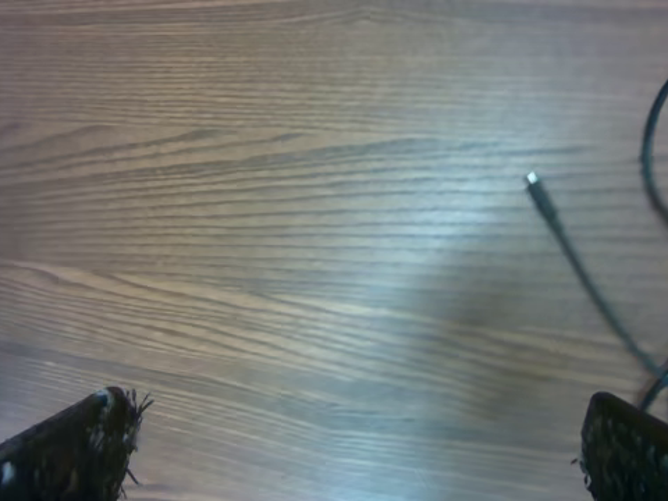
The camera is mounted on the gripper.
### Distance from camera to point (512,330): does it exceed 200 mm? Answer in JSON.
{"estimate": true}

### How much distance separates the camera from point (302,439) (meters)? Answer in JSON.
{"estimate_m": 0.334}

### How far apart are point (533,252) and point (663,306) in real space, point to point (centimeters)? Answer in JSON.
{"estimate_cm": 8.3}

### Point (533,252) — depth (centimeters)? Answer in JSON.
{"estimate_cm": 28.5}

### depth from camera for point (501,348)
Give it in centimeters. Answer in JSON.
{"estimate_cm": 29.1}

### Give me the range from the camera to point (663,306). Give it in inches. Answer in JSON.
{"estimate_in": 10.3}

